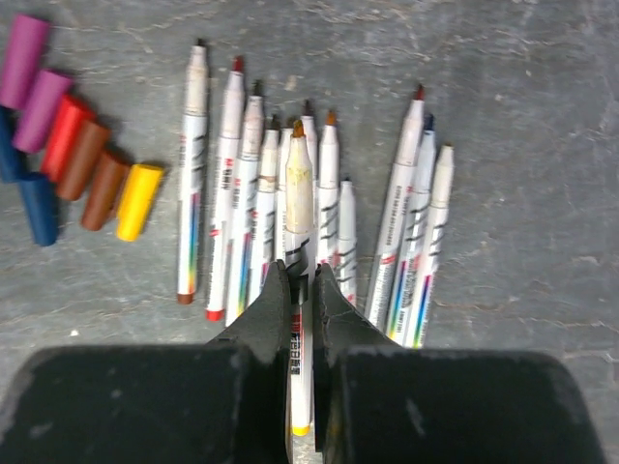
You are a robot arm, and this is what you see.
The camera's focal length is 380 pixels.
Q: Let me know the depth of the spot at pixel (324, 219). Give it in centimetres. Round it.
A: 19 cm
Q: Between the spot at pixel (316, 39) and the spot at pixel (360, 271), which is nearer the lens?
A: the spot at pixel (316, 39)
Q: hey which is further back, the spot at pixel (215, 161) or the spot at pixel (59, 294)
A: the spot at pixel (59, 294)
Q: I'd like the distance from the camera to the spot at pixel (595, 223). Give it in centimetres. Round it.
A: 19 cm
